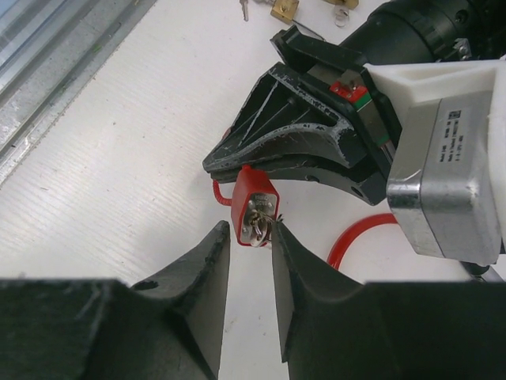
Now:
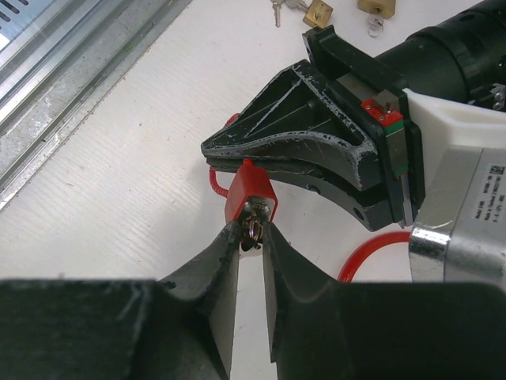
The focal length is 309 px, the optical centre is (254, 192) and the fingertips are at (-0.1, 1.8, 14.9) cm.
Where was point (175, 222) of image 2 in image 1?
[157, 220]
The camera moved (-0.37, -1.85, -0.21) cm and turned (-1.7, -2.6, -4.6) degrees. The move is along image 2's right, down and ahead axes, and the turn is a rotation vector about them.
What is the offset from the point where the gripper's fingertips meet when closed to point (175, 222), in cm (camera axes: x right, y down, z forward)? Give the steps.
In image 1: (157, 220)
Lens distortion: small
Without the rotation = (157, 220) rotated by (1.7, 2.6, 4.6) degrees = (171, 203)
Parallax in y = 203 - 222 = -19 px
Pixels from centre = 203 - 192 = 11 px
Depth = (focal length · move down - pixels from centre · move ahead) / parallax = (309 · (-1.85) - 11 · (-0.21)) / (-19) = (-571.65 - (-2.31)) / (-19) = -569.34 / (-19) = 30.0 cm
Right of the camera = (x - centre x) · depth / focal length = (175 - 254) · 30.0 / 309 = -7.7 cm
Down from the camera = (y - centre y) · depth / focal length = (222 - 192) · 30.0 / 309 = 2.9 cm
Offset = (right, down, depth) - fingertips = (-7.7, 2.9, 30.0) - (-0.1, 1.8, 14.9) = (-7.6, 1.1, 15.1) cm
Would closing now pinch that exact spot? no
